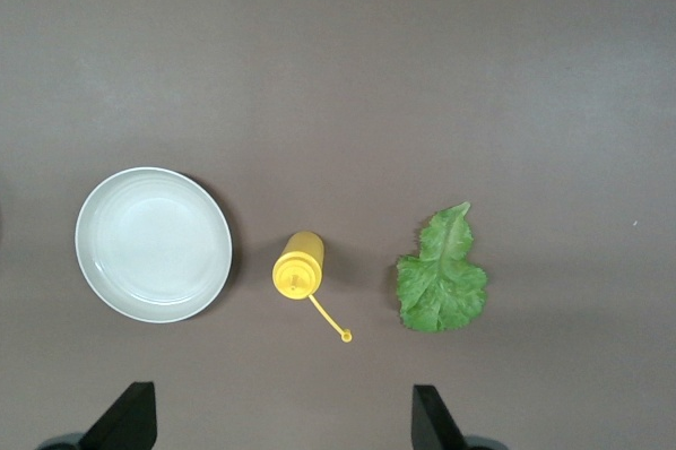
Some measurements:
Input: If the yellow squeeze bottle near (x=297, y=268) had been mistakenly moved to exactly where the leaf near (x=441, y=293) is, which way would it need to go back in the image, left or right?
Output: left
Input: If the leaf near (x=441, y=293) is struck on the side facing toward the yellow squeeze bottle near (x=297, y=268), which way does it get knocked from the camera's view, left or right?
Output: right
